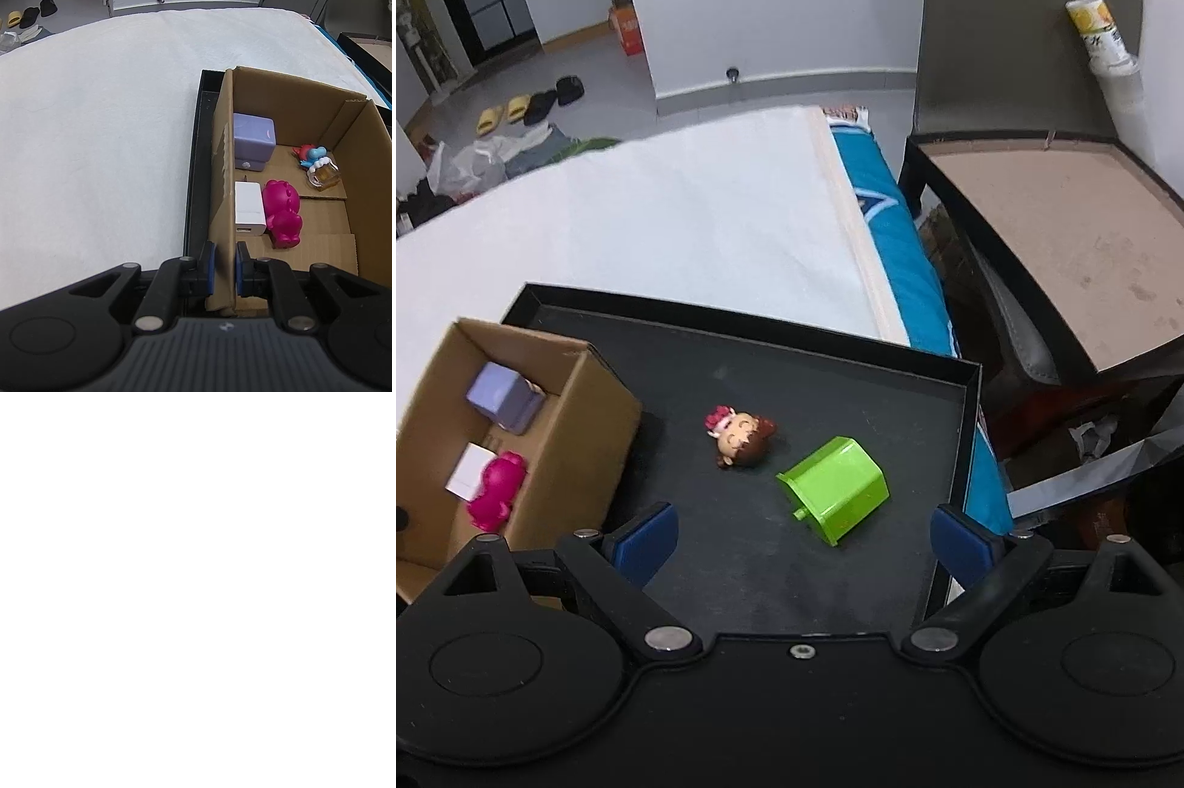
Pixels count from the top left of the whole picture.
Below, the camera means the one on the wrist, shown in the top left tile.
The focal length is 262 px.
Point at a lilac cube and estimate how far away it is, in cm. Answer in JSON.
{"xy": [254, 141], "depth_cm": 23.7}
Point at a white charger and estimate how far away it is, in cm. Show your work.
Pixel: (249, 207)
Edges: (250, 182), (250, 234)
Size in pixels = 234 - 182 = 52 px
Physical size ≈ 4.9 cm
Distance from the camera = focal length · physical size / size in pixels = 262 · 4.9 / 52 = 24.7 cm
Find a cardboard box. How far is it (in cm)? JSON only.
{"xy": [385, 175], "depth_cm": 21.1}
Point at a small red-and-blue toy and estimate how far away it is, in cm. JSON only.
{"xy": [310, 155], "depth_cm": 27.0}
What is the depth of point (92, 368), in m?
0.040
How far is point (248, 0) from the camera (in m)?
1.354
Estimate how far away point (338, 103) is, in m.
0.245
